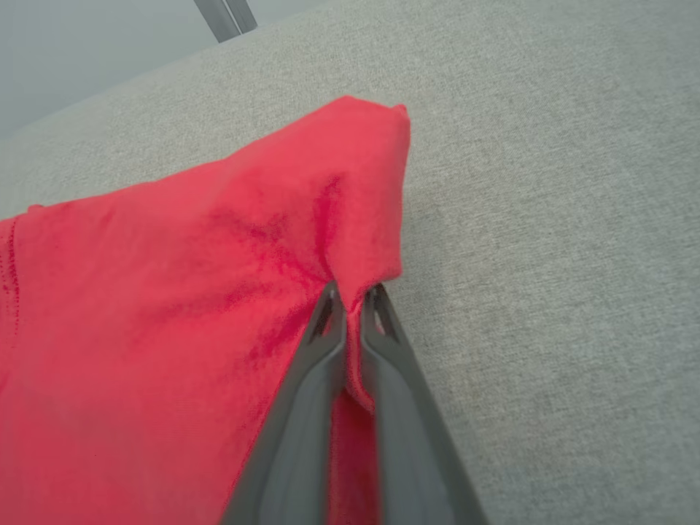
Q1. what is distance of pixel (523, 34) to the camera
In centimetres, please. Answer in JSON.
A1. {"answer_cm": 20.7}

Q2. what is distance of pixel (669, 383) to the camera
In centimetres, please. Answer in JSON.
A2. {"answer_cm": 12.0}

Q3. what is distance of pixel (246, 24) to the camera
In centimetres, please. Answer in JSON.
A3. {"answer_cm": 54.8}

Q4. what is distance of pixel (299, 77) to the camera
In centimetres, please. Answer in JSON.
A4. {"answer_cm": 23.9}

Q5. what is distance of pixel (601, 127) to the camera
In centimetres, please. Answer in JSON.
A5. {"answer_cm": 16.6}

